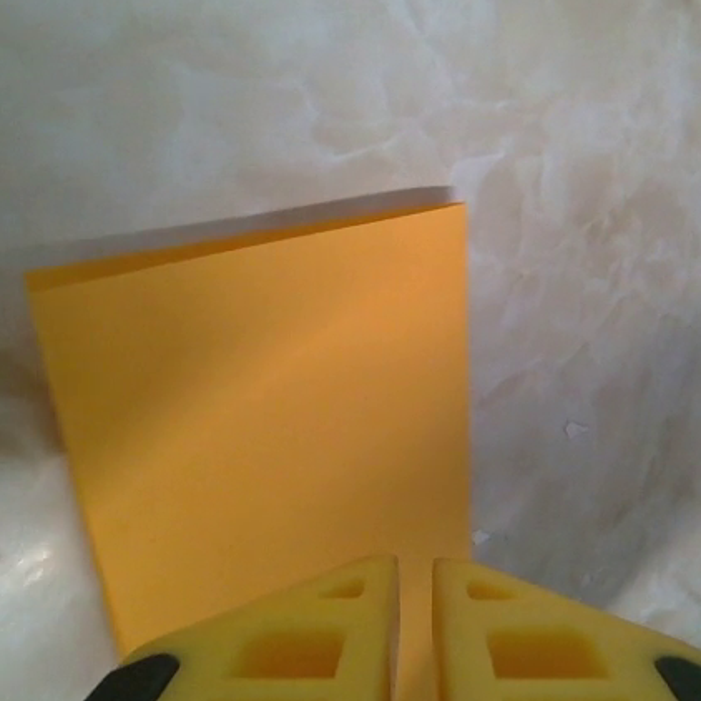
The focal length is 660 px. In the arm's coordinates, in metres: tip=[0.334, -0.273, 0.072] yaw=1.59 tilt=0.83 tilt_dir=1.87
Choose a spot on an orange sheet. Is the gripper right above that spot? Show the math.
Orange sheet: pixel (261, 394)
Spot straight below the gripper: (225, 477)
Gap right in the image ≈ 0.009 m
Gap up in the image ≈ 0.016 m
Image right, in the arm's axes = (cos(yaw), sin(yaw)) = (cos(1.59), sin(1.59)) = (-0.019, 1.000)
Image up, in the arm's axes = (-sin(yaw), cos(yaw)) = (-1.000, -0.019)
Move = gap right · image right + gap up · image up = 0.009 · (-0.019, 1.000) + 0.016 · (-1.000, -0.019) = (-0.016, 0.009) m
New position = tip + move = (0.334, -0.273) + (-0.016, 0.009) = (0.318, -0.264) m
Distance to move = √((-0.016)² + 0.009²) = 0.018 m
Lined up (within 0.02 m)? 0.018 < 0.02, so yes
